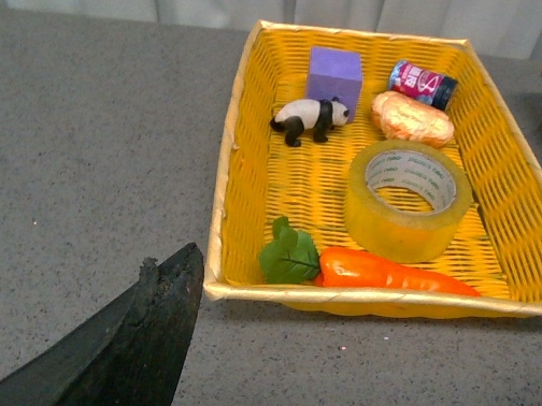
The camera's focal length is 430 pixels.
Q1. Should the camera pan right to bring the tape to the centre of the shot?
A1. Yes.

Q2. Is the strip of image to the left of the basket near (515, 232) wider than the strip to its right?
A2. Yes.

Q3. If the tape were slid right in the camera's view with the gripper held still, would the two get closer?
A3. No.

